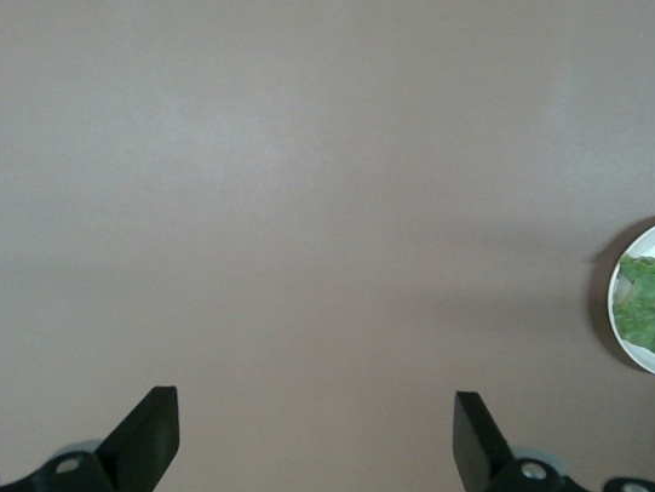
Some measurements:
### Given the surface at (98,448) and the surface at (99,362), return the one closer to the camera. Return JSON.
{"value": "surface at (98,448)"}

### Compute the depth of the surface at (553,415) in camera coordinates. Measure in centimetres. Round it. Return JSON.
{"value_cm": 58}

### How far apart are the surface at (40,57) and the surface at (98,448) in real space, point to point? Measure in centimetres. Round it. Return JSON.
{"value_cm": 61}

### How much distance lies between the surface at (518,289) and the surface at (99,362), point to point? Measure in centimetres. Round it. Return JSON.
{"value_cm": 54}

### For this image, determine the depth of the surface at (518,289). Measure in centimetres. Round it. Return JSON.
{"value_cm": 57}

